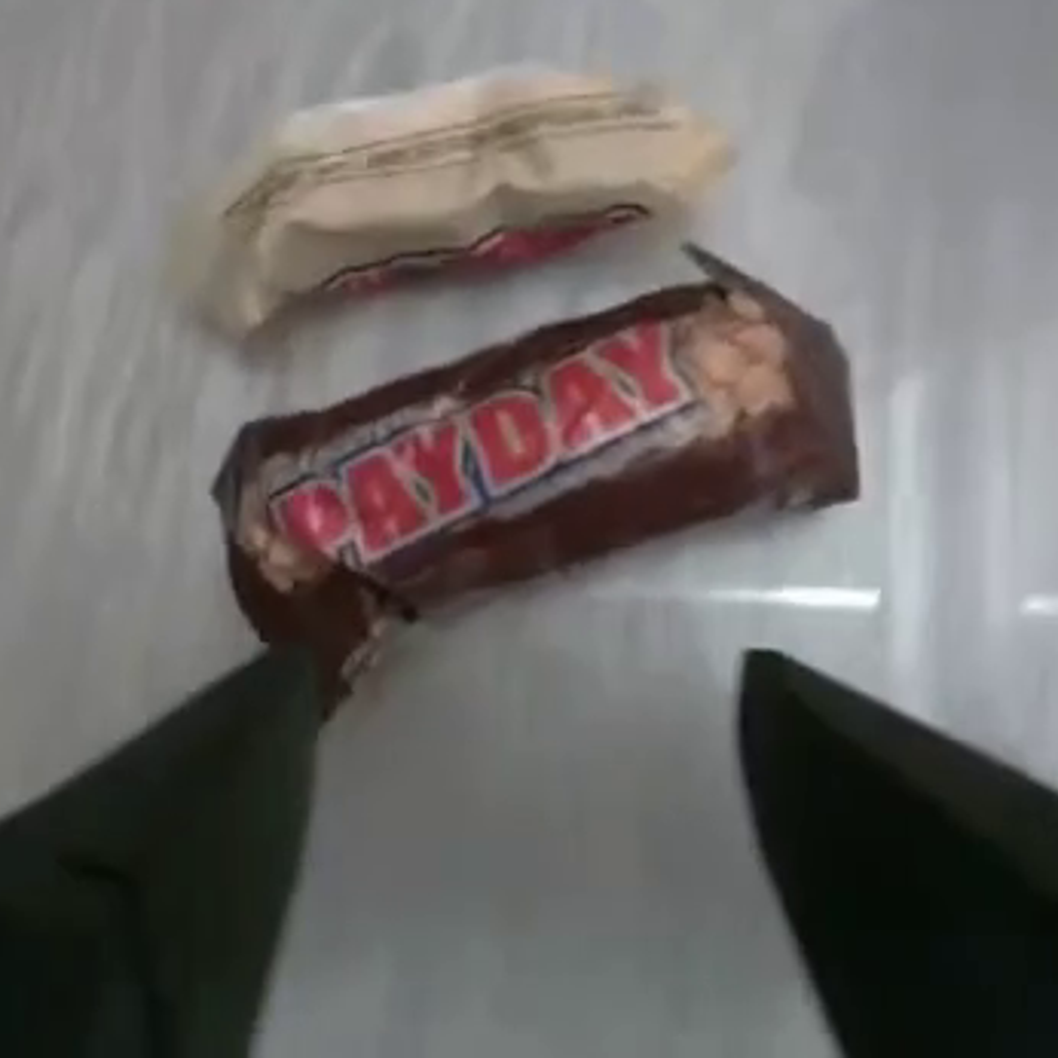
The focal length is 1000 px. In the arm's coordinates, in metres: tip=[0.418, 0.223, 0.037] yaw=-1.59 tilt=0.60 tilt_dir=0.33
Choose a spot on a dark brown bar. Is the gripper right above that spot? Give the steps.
Dark brown bar: pixel (530, 460)
Spot straight below the gripper: (573, 689)
Gap right in the image ≈ -0.003 m
Gap up in the image ≈ 0.028 m
Image right, in the arm's axes = (cos(yaw), sin(yaw)) = (cos(-1.59), sin(-1.59)) = (-0.019, -1.000)
Image up, in the arm's axes = (-sin(yaw), cos(yaw)) = (1.000, -0.019)
Move = gap right · image right + gap up · image up = -0.003 · (-0.019, -1.000) + 0.028 · (1.000, -0.019) = (0.028, 0.002) m
Target = tip + move = (0.418, 0.223) + (0.028, 0.002) = (0.446, 0.225) m
Length of the move = √(0.028² + 0.002²) = 0.028 m
Lined up (within 0.02 m)? 0.028 ≥ 0.02, so no
